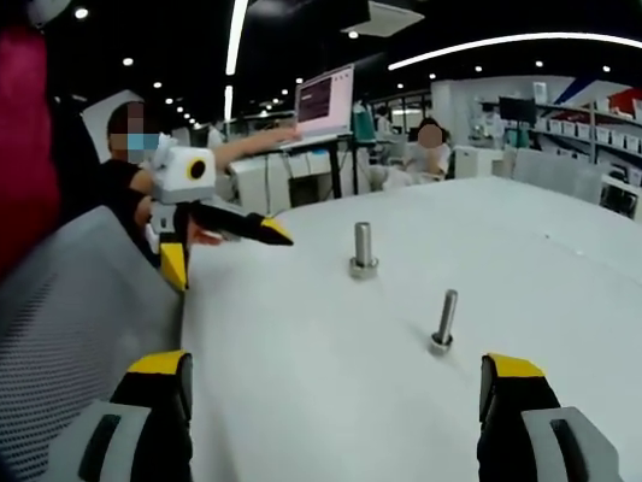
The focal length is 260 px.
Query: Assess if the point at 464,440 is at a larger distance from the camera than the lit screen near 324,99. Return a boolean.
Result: false
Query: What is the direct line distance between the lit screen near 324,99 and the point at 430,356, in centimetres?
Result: about 89.1 cm
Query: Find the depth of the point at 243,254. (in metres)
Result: about 0.411 m
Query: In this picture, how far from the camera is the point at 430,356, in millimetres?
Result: about 183 mm
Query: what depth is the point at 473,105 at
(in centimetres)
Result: about 390.5 cm
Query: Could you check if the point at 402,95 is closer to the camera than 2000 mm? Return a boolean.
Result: false
